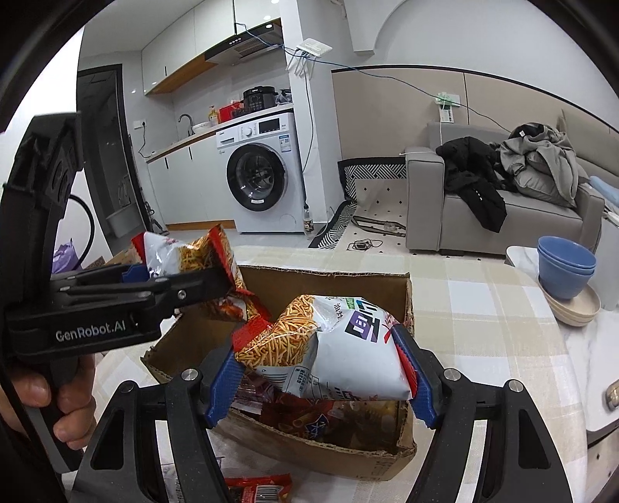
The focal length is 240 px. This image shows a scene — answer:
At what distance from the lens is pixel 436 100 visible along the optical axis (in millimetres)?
1510

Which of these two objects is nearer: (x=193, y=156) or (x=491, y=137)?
(x=491, y=137)

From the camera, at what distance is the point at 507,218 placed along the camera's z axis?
1.079 meters

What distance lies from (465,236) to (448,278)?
1.163 metres

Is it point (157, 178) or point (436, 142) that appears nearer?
point (436, 142)

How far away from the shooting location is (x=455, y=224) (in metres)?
1.270

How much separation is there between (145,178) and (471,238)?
3.263 metres

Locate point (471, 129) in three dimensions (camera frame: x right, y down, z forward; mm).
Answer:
(1304, -1198, 1489)

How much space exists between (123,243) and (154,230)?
64.1 centimetres

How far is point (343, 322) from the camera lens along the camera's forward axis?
4.07 inches

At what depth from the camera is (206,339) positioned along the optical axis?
232mm

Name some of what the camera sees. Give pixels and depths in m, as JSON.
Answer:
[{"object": "box", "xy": [329, 448], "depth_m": 0.104}]

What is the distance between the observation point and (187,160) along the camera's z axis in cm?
186.8

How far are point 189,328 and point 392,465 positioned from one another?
220 millimetres

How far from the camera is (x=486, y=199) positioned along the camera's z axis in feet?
3.547

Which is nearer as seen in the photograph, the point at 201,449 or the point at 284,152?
the point at 201,449

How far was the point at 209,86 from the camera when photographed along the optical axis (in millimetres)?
1835

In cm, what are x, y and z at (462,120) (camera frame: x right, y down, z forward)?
(125.9, -131.5, 153.2)
